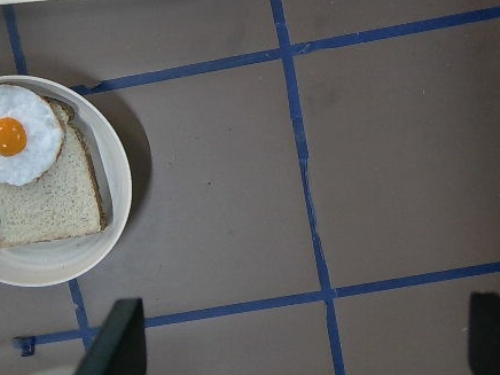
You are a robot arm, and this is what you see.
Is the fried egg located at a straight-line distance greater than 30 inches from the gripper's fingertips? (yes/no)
No.
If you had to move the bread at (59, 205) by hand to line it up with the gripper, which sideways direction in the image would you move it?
Right.
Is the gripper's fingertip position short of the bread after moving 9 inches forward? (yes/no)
Yes.
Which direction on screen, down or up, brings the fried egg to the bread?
Down.
